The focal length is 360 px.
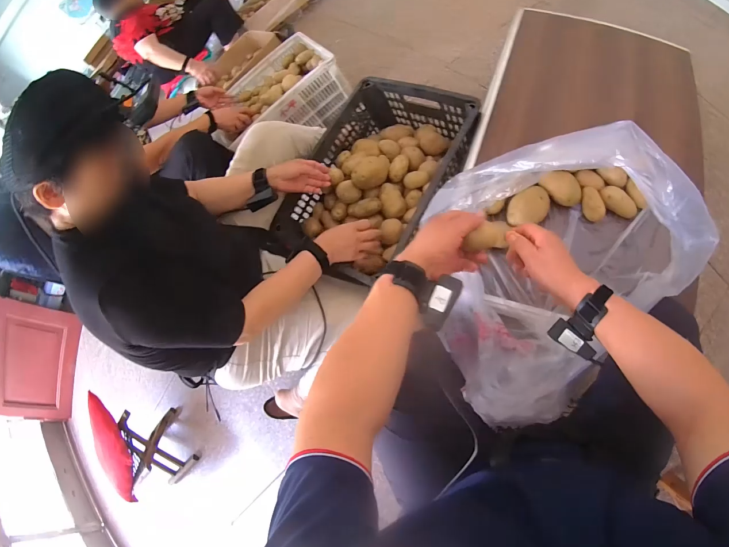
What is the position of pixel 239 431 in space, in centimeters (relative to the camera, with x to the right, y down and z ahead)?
(-49.4, 56.8, 117.6)

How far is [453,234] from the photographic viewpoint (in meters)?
0.467

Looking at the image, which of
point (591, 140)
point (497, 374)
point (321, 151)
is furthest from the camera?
point (321, 151)

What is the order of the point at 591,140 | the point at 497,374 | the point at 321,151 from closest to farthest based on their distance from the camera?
the point at 591,140, the point at 497,374, the point at 321,151

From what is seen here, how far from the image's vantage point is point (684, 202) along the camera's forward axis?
368mm

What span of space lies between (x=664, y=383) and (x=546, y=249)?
0.244 metres

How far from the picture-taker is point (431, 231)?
0.460 metres

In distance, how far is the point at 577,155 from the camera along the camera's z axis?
1.499 feet

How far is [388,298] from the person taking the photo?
1.385ft

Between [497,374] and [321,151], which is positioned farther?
[321,151]

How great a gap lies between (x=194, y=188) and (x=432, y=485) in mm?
791

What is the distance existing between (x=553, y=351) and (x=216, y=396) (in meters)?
1.249

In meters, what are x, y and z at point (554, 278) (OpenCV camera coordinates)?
(0.246, 0.005, 0.414)

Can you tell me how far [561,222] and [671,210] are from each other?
0.806ft

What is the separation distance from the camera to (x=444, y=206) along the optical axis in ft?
1.994

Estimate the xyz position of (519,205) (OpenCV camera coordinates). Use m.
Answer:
(0.288, -0.132, 0.615)

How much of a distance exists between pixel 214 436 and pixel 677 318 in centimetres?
151.8

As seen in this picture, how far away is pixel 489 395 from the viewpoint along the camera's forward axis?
0.547 metres

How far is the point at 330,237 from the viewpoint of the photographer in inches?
28.61

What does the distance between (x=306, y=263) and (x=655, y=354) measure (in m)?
0.593

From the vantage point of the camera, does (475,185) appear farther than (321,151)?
No

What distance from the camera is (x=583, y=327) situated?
1.290 ft
